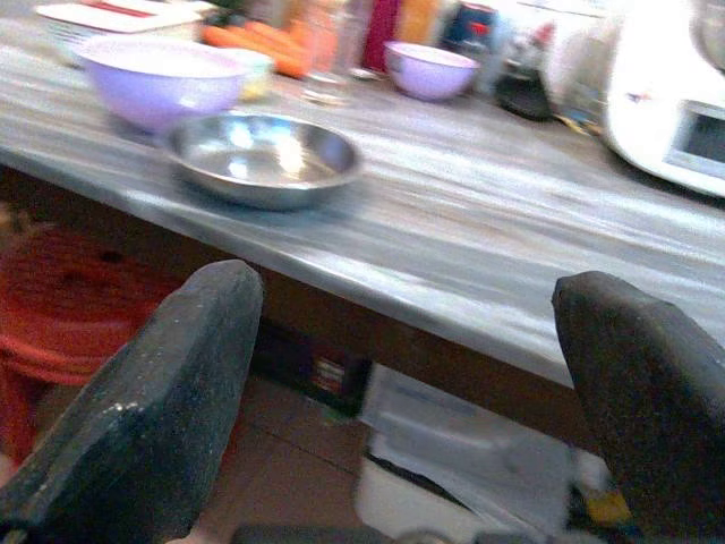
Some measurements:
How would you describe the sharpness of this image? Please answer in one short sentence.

The image is noticeably blurry.

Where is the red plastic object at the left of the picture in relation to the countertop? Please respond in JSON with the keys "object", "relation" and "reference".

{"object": "red plastic object", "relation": "under", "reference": "countertop"}

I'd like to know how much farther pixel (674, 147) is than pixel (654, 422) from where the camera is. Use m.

0.443

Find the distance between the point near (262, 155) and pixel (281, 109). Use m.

0.169

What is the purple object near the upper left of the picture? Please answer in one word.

Bowl

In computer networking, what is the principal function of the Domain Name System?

Translating domain names into IP addresses

